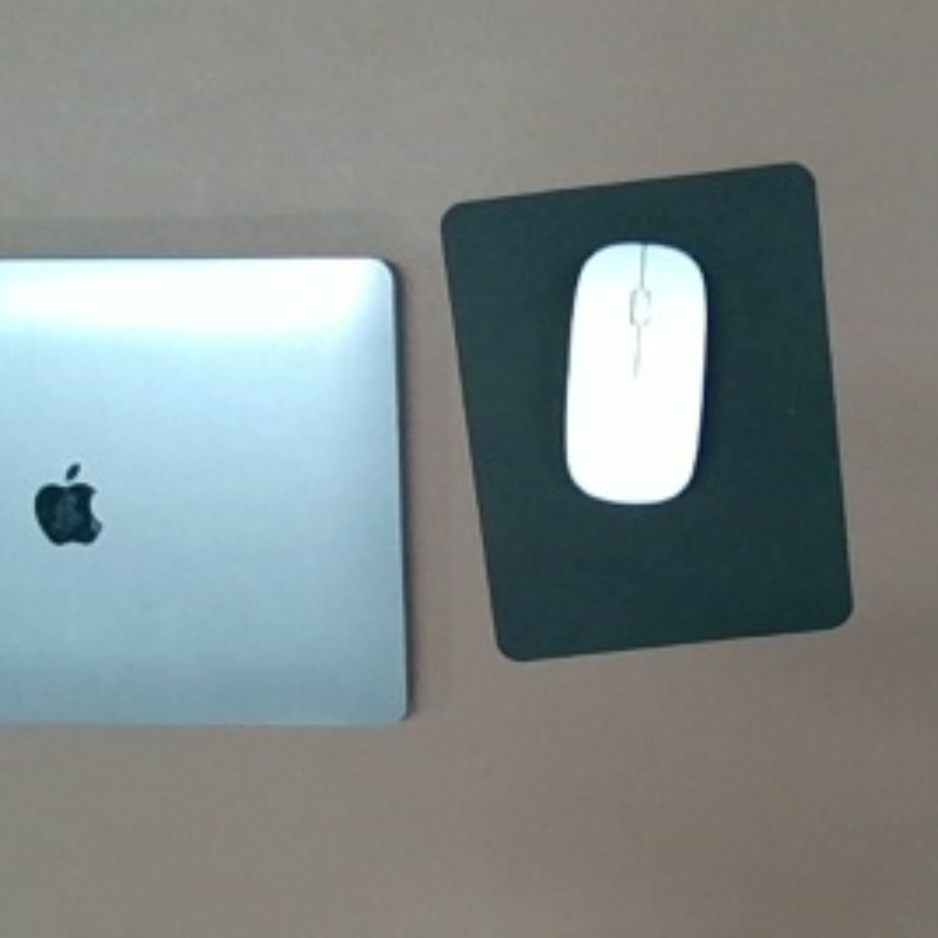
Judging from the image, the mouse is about 0.112 m long.
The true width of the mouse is 0.057 m.
